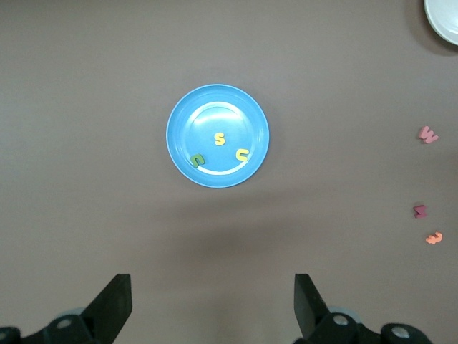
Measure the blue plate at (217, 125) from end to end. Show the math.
Real size ≈ 19.7 cm
Endpoints: (217, 84), (217, 187)
Size in pixels = 187 - 84 = 103 px
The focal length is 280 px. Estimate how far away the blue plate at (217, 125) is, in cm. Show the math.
Depth = focal length · real size / size in pixels = 280 · 19.7 / 103 = 53.6 cm
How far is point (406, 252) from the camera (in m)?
0.587
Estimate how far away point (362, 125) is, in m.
0.550
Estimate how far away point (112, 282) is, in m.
0.138
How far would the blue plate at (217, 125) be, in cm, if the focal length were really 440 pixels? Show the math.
Depth = focal length · real size / size in pixels = 440 · 19.7 / 103 = 84.2 cm
